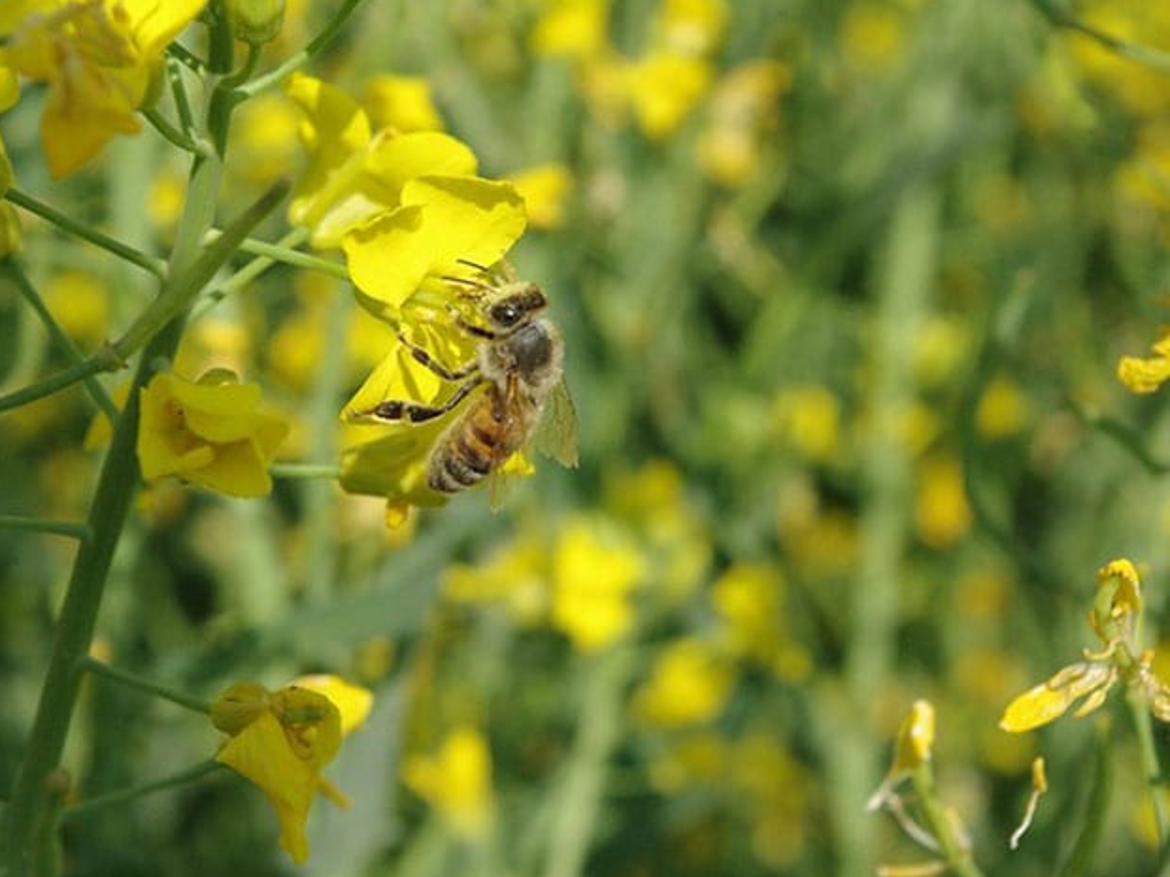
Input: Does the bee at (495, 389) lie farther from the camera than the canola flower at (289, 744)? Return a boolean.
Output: True
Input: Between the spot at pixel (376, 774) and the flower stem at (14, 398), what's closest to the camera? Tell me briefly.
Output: It's the flower stem at (14, 398).
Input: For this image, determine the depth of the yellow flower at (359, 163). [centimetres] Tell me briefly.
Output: About 18.7 cm.
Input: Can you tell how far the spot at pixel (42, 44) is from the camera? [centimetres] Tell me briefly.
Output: 16.1 cm or so.
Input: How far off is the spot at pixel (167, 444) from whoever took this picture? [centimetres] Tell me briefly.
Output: Looks like 17.3 cm.
